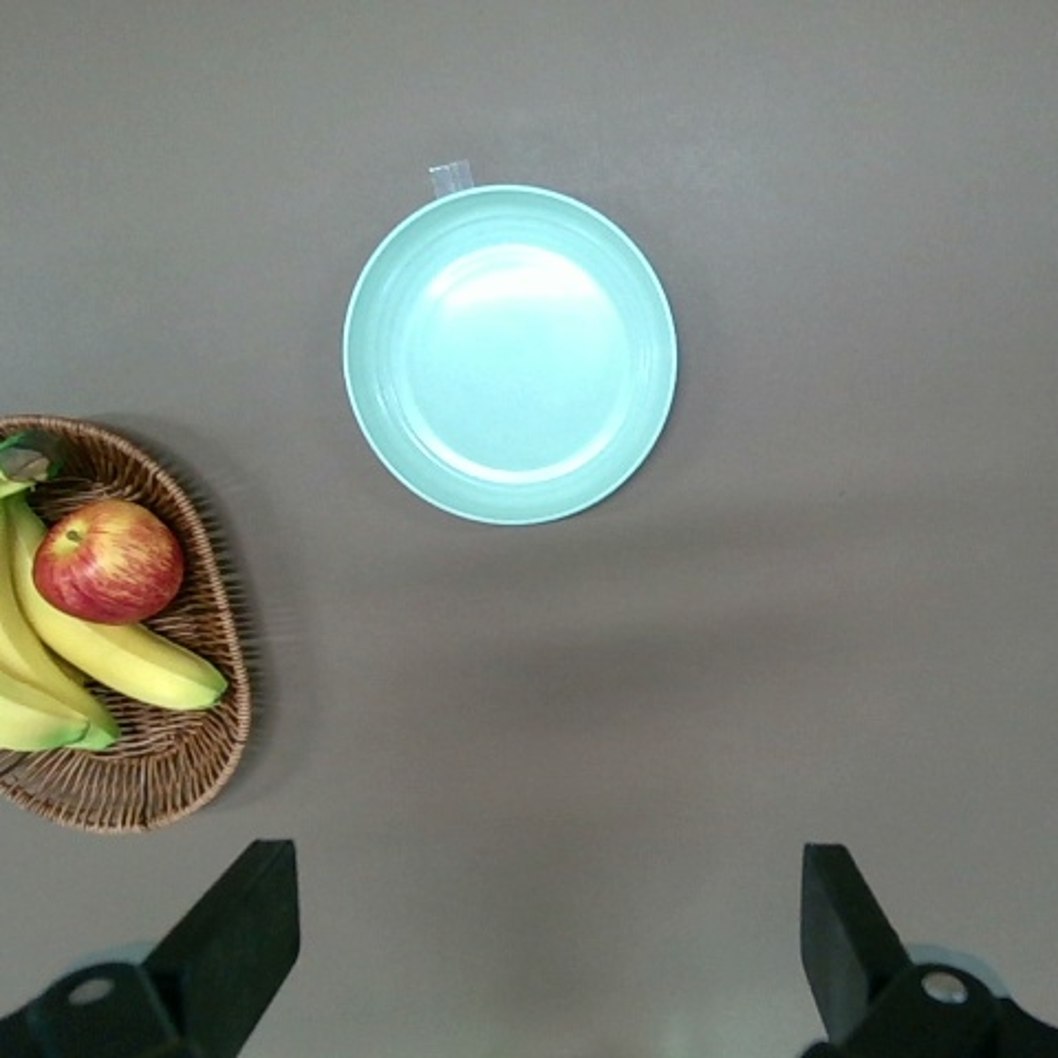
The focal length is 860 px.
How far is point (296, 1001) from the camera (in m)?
0.63
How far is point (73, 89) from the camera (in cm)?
49.6
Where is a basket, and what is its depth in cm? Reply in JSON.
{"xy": [170, 761], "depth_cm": 57.3}
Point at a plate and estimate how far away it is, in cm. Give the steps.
Pixel: (508, 320)
Opposite edges: (510, 186), (510, 523)
Apparent span = 523 − 186 = 337 px
Actual span ≈ 19.7 cm
Distance from the camera = focal length × actual span ÷ apparent span = 860 × 19.7 ÷ 337 = 50.3 cm
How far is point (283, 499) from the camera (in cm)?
54.7
